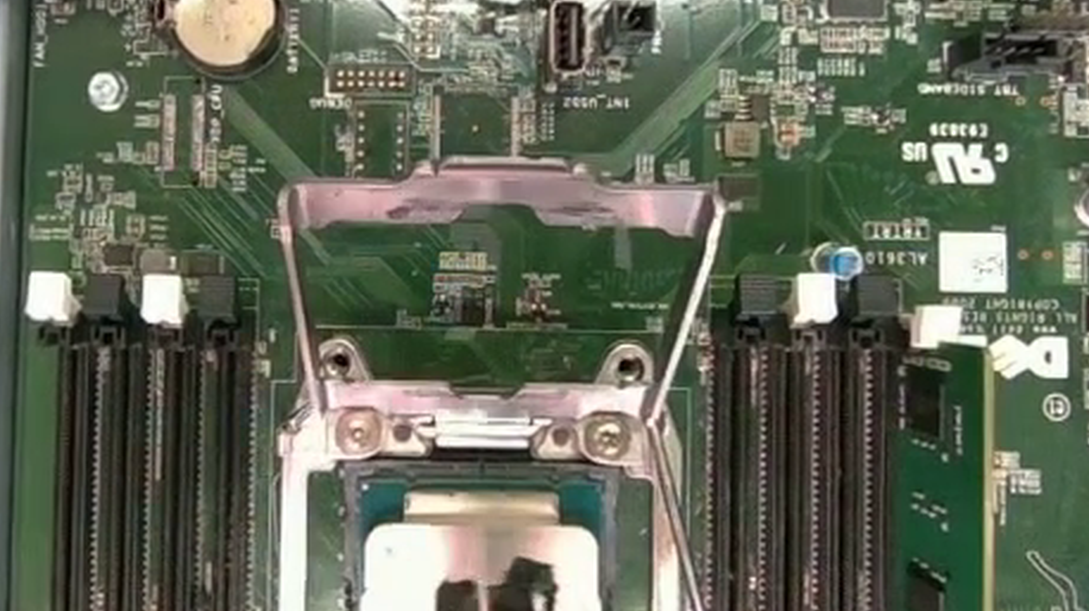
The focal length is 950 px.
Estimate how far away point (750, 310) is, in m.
0.164
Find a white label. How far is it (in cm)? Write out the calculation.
Position in the image: (971, 255)
Endpoints: (940, 262), (1006, 262)
Apparent size = 1006 − 940 = 66 px
Physical size ≈ 1.3 cm
Depth = focal length × physical size / apparent size = 950 × 1.3 / 66 = 18.7 cm
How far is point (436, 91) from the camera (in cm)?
18.7
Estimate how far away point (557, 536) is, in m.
0.173
